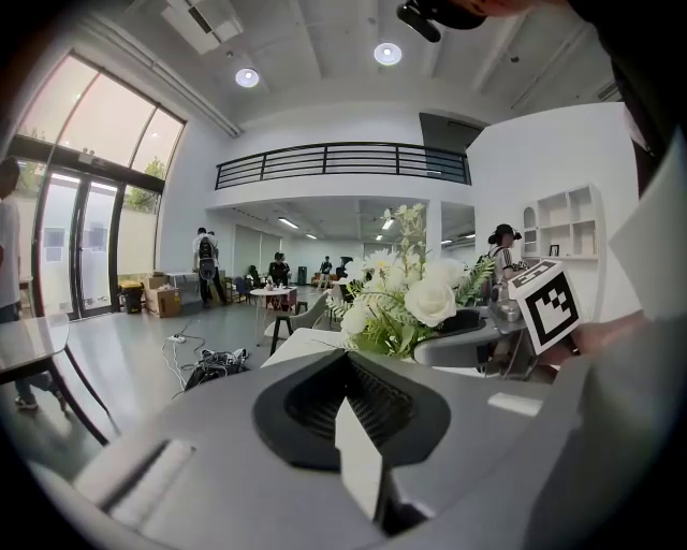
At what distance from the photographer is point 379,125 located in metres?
2.89

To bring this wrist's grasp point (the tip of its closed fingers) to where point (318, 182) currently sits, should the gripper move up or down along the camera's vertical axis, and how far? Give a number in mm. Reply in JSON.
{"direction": "up", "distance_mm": 1880}

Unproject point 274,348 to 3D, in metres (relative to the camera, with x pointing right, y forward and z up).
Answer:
(-0.606, 1.287, -0.672)

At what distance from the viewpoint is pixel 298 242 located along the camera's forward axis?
19.627ft

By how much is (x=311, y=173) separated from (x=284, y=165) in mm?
728

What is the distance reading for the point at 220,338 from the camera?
1865 mm

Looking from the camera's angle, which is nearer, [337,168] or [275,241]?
[337,168]

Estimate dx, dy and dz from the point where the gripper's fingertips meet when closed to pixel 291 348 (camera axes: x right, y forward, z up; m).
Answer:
(-0.201, 0.448, -0.232)

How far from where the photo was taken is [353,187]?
291.7 cm

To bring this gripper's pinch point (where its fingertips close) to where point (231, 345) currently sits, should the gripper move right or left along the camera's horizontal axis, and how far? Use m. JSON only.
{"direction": "left", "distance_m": 1.462}

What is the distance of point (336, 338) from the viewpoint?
69.1 cm

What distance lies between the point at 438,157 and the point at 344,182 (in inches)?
85.33

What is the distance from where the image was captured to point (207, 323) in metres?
2.27

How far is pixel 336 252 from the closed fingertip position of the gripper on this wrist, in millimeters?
5783

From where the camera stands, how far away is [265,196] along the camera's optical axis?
10.462 feet

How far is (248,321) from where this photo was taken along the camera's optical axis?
2759 mm

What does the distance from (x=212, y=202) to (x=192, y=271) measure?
6.105ft

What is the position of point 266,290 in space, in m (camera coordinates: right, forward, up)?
(-1.018, 2.035, -0.243)

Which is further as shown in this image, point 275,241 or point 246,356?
point 275,241

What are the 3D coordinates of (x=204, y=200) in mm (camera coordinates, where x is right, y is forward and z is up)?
(-3586, 3225, 1869)

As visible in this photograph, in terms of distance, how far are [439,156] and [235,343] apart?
509.1 centimetres

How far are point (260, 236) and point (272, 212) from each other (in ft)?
5.99

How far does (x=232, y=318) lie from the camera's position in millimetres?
2799

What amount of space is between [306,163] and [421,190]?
2498 mm

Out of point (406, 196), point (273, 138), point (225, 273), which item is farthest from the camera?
point (225, 273)

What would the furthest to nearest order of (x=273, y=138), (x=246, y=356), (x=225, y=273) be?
1. (x=225, y=273)
2. (x=273, y=138)
3. (x=246, y=356)

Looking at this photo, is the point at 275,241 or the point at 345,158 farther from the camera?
the point at 275,241
